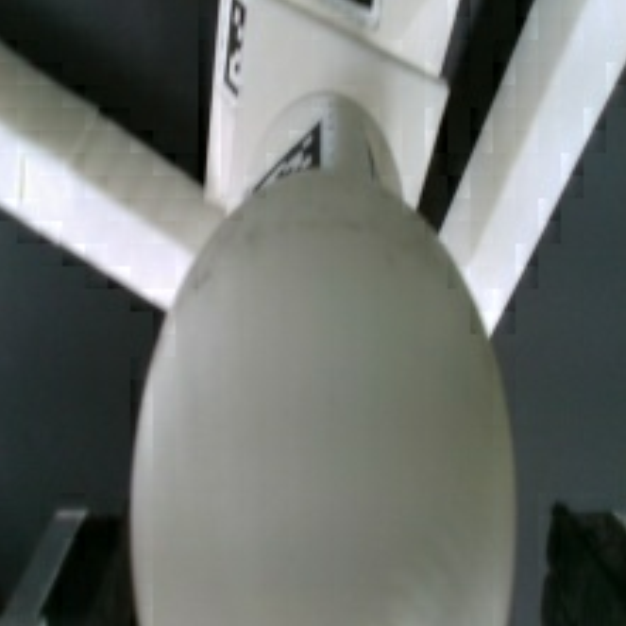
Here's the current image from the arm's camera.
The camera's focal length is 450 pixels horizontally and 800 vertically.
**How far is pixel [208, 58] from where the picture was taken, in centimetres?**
roughly 18.4 cm

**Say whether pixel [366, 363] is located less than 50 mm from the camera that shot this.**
no

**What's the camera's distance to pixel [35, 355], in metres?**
roughly 0.240 m

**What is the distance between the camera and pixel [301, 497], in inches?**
roughly 2.5 in

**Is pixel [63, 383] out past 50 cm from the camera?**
no

